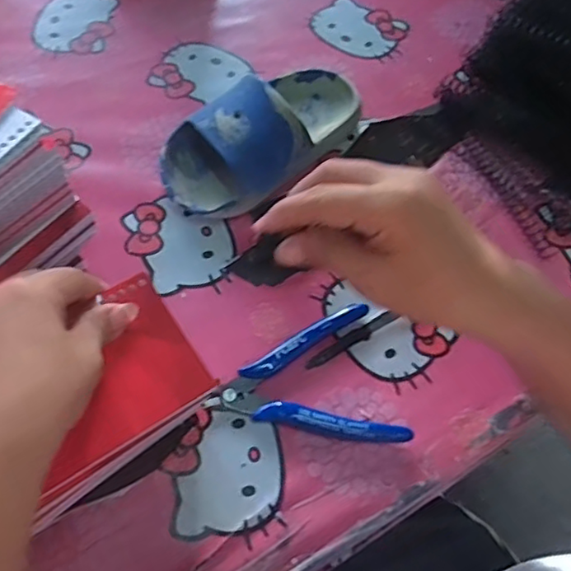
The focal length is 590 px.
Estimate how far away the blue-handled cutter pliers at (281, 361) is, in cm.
36.5
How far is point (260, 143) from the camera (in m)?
0.41
